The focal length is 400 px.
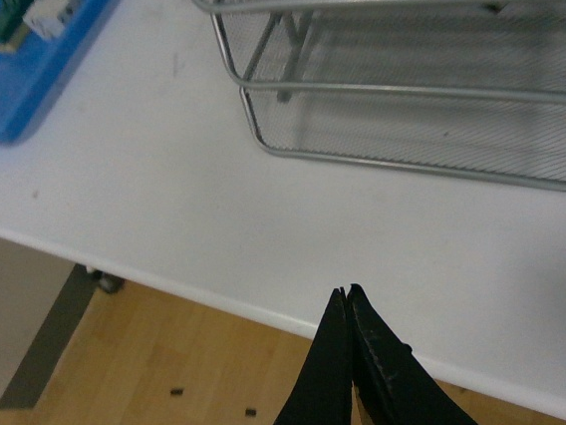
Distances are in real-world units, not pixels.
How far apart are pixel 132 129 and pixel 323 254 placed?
0.875ft

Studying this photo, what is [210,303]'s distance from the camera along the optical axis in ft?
1.07

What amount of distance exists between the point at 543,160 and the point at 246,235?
9.11 inches

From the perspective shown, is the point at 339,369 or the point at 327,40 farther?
the point at 327,40

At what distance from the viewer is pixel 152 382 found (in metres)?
1.16

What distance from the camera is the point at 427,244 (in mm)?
280

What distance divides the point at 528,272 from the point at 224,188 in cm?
24.8

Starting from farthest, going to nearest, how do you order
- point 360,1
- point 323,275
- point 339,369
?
1. point 323,275
2. point 360,1
3. point 339,369

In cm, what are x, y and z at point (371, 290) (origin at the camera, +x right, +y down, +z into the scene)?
(6.3, 5.6, 28.3)

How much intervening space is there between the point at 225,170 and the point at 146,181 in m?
0.09

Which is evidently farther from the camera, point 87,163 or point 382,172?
point 87,163

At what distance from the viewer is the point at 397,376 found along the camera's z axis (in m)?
0.07

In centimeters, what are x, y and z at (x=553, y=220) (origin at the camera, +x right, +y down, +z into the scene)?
(18.1, 0.6, 25.7)

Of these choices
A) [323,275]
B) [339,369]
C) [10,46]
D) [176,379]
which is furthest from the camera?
[176,379]

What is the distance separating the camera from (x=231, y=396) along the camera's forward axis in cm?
105.9

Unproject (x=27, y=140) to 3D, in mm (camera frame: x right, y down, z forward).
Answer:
(-317, -90, 500)

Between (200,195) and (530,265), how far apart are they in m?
0.27

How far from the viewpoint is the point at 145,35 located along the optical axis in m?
0.49

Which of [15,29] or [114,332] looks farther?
[114,332]

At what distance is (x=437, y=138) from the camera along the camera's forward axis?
0.31 metres

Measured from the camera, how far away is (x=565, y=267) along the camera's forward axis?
0.804 ft

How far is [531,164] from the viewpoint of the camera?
27.3cm

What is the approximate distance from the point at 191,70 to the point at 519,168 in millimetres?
337
